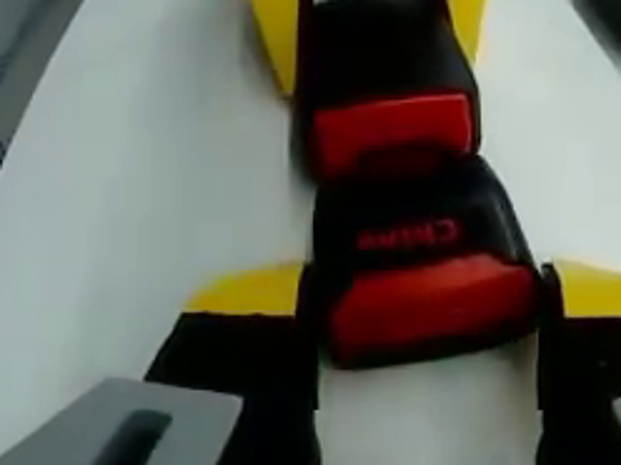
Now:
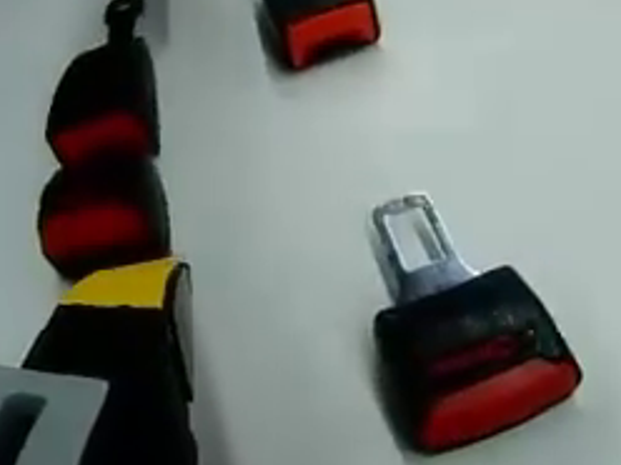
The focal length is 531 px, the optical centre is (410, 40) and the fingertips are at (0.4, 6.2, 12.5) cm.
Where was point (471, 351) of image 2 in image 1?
out of view
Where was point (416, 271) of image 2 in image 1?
out of view
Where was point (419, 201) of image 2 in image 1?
out of view
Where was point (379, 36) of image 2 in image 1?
out of view
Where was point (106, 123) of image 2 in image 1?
[420, 100]
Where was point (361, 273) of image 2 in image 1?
out of view
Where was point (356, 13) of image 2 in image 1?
out of view
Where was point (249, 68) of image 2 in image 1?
[582, 51]
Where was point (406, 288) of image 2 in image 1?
out of view
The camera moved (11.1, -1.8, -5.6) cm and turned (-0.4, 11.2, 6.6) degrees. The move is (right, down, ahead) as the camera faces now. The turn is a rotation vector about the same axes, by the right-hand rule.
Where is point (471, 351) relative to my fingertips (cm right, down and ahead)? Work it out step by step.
Match in image 1: out of view, so can't triangulate
Estimated depth: about 12.7 cm
Right of the camera: about 1.7 cm
Down from the camera: about 8.5 cm
Offset = (right, down, depth) - fingertips = (1.7, 8.5, 12.7) - (0.4, 6.2, 12.5) = (1.3, 2.3, 0.2) cm
Between the fingers? no
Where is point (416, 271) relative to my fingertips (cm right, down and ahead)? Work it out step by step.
Match in image 1: out of view, so can't triangulate
Estimated depth: about 16.8 cm
Right of the camera: about 0.2 cm
Down from the camera: about 7.8 cm
Offset = (right, down, depth) - fingertips = (0.2, 7.8, 16.8) - (0.4, 6.2, 12.5) = (-0.2, 1.6, 4.3) cm
Between the fingers? no
